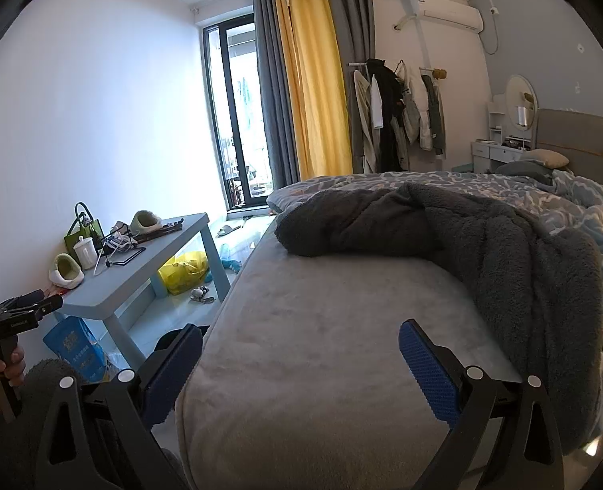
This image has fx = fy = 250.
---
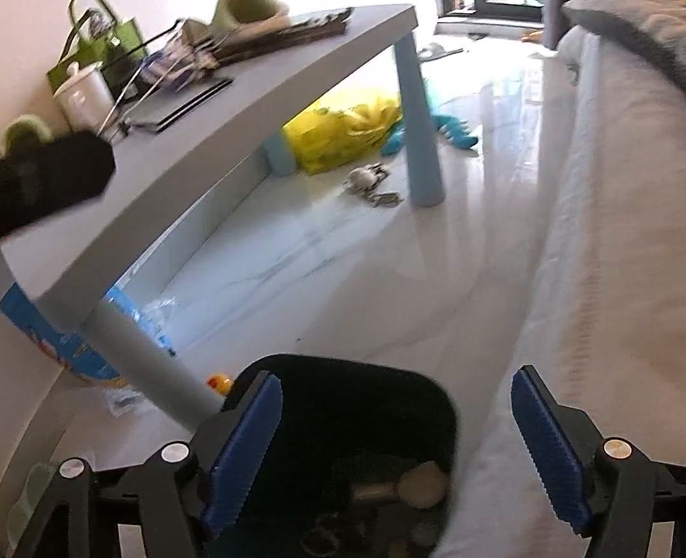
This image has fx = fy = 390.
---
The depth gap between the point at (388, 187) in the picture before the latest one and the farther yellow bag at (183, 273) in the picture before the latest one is 32.7 centimeters.
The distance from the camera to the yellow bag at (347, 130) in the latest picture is 100.1 centimeters.
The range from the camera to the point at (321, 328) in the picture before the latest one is 34.3 centimeters.
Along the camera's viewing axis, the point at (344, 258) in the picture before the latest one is 55.3 centimeters out.
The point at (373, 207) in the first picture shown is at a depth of 52.8 centimeters.
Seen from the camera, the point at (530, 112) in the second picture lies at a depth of 105.4 centimeters.
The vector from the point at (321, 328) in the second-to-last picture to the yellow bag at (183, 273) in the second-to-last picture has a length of 121.3 centimeters.
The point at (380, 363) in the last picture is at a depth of 65.2 centimeters.
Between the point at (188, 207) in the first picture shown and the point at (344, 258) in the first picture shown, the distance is 168.3 centimeters.
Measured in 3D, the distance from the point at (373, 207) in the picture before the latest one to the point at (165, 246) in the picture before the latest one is 67.2 centimeters.
